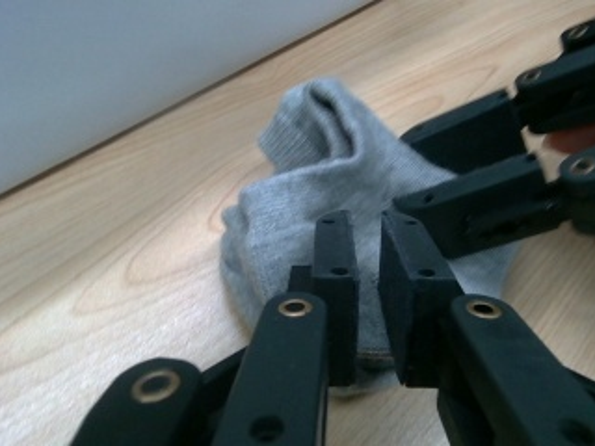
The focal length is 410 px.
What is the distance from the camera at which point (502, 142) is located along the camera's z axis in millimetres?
121

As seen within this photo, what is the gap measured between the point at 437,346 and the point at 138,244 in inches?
3.82

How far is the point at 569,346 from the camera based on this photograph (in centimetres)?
11.6

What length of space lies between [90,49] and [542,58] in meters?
0.224

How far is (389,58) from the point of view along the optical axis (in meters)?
0.206

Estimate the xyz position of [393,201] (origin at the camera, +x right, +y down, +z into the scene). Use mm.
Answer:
(25, -5, 102)

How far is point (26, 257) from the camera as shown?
0.413 ft

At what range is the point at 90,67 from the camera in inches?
5.26

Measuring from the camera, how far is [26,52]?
0.118 m

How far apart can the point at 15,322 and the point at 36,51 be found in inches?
2.99

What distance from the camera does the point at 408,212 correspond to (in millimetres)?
96

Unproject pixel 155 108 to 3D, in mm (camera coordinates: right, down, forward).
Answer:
(-55, -45, 162)

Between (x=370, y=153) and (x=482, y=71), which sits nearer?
(x=370, y=153)

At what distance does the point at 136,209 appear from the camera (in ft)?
0.456

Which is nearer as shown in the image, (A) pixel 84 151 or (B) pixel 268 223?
(B) pixel 268 223

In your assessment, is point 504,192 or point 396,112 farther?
point 396,112

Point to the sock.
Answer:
[324, 157]

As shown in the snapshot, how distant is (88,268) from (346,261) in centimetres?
8.7
